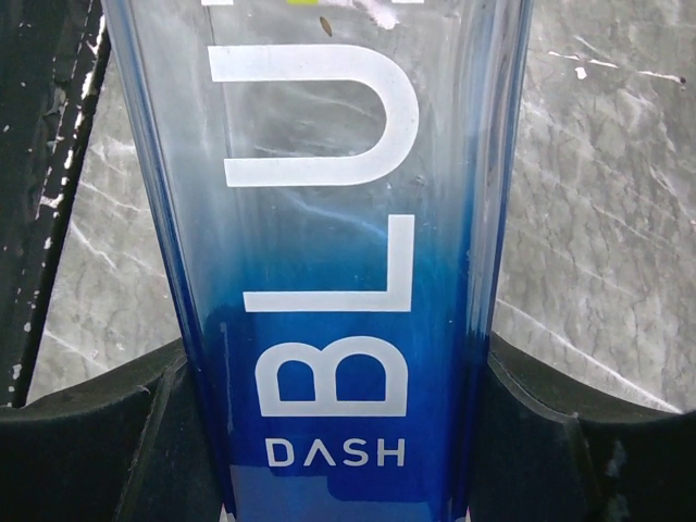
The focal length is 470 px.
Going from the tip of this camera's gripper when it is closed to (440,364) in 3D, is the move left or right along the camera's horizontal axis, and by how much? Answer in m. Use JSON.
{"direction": "right", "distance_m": 0.017}

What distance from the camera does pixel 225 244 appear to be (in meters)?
0.077

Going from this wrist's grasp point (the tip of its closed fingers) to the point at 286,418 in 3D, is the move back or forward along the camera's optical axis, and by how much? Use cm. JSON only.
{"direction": "back", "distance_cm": 5.8}

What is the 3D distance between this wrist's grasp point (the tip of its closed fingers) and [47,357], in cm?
16.6

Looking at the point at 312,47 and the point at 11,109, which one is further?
the point at 11,109

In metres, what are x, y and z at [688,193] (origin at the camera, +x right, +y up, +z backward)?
(0.194, 0.039, -0.258)

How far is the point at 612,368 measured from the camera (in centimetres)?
24.4

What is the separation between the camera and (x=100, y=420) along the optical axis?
6.6 centimetres

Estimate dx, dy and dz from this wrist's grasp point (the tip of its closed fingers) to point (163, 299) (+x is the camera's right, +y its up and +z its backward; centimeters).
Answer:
(-9.0, -0.1, -8.5)

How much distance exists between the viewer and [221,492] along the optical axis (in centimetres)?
11.3

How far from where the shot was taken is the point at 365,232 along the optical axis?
0.076m

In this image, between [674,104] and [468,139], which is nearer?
[468,139]

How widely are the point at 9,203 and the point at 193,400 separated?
0.199m

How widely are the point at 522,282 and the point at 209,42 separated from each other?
21.6 centimetres

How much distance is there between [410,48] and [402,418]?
65mm

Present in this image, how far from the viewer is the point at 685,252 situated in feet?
0.833

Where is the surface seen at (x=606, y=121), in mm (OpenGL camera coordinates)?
(147, 79, -260)

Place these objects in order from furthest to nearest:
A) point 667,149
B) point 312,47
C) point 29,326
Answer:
1. point 667,149
2. point 29,326
3. point 312,47

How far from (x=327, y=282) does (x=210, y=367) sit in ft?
0.094

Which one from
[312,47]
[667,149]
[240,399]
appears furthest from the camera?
[667,149]

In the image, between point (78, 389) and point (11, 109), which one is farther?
point (11, 109)

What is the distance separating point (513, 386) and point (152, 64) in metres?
0.078

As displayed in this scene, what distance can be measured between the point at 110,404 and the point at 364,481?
5.2 cm

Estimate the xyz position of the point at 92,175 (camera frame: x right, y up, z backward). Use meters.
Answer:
(-0.128, 0.043, -0.240)

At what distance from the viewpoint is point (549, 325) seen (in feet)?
0.802

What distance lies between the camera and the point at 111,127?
243 millimetres

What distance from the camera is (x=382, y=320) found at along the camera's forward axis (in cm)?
8.3
